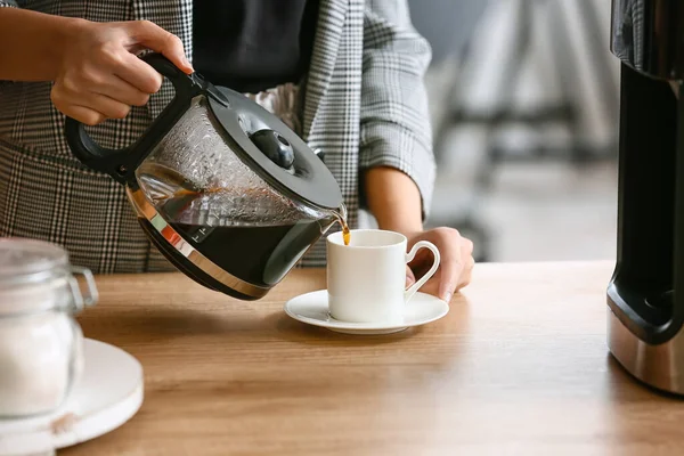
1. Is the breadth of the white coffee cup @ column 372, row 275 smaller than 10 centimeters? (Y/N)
Y.
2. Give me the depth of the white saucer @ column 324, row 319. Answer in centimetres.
108.8 centimeters.
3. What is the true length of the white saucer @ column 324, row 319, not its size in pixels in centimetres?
12.9 centimeters.
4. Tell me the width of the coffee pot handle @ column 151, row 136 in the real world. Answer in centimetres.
6.8 centimeters.
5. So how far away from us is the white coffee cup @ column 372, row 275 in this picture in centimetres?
108.3 centimeters.
